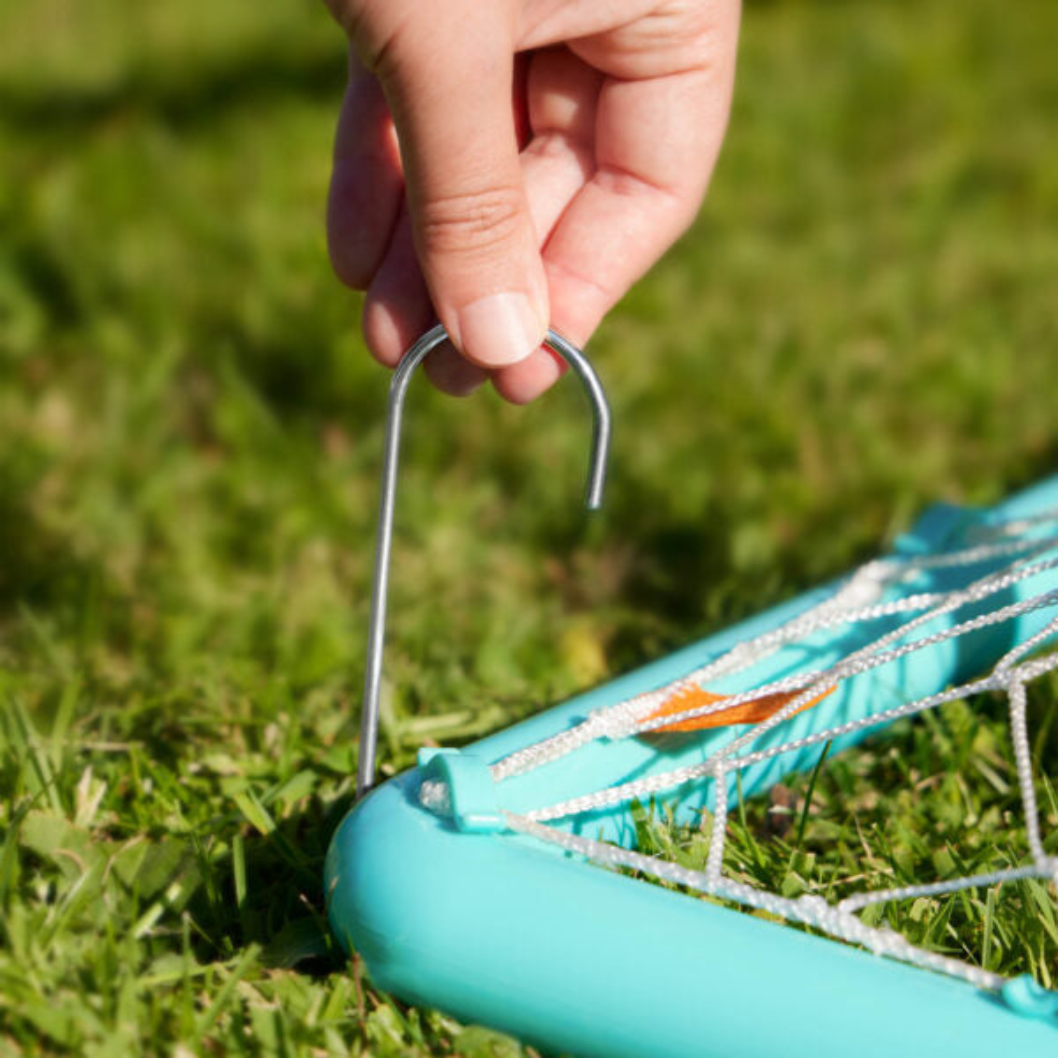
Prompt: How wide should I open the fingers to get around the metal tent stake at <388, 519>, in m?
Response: My estimate is 0.040 m.

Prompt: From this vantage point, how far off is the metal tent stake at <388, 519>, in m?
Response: About 0.403 m.

